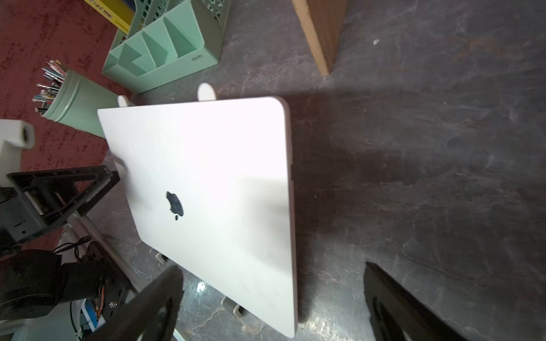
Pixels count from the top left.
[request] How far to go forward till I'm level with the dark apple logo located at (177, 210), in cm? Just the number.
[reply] 12.1
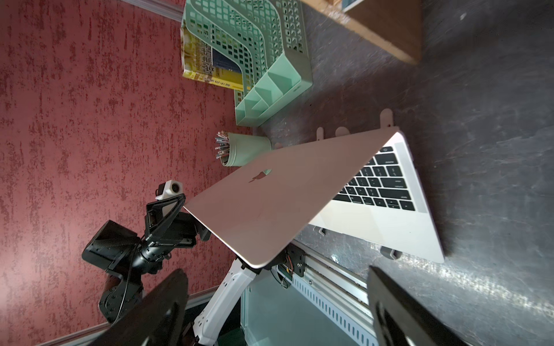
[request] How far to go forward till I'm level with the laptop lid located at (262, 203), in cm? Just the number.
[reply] 10.4
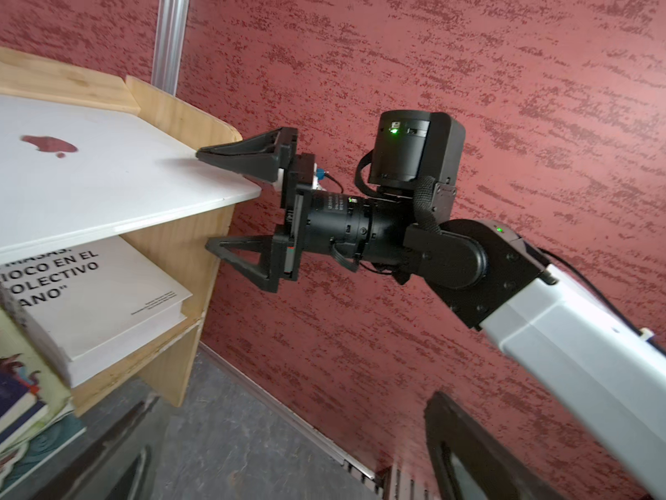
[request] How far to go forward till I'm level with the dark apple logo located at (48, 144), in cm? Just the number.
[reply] 16.9
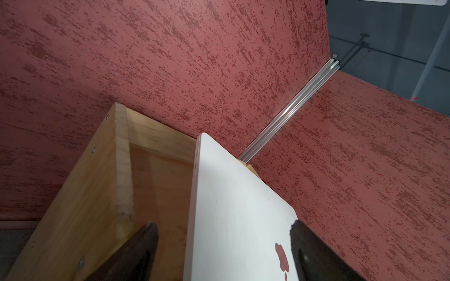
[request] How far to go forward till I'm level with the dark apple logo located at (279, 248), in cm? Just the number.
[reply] 6.0
